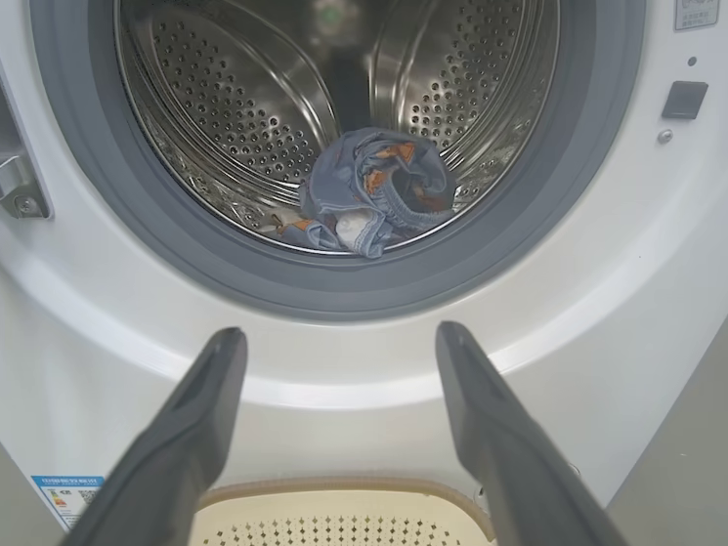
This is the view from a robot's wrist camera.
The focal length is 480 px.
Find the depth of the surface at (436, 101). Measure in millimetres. Around 518 millimetres.
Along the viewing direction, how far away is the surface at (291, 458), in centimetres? Around 39.8 centimetres.
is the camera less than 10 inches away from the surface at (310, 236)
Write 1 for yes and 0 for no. 0
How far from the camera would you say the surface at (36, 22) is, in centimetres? Around 21.2 centimetres.
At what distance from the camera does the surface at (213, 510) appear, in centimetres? Around 38.7 centimetres.
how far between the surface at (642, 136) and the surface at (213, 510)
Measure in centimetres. Around 41.1 centimetres.
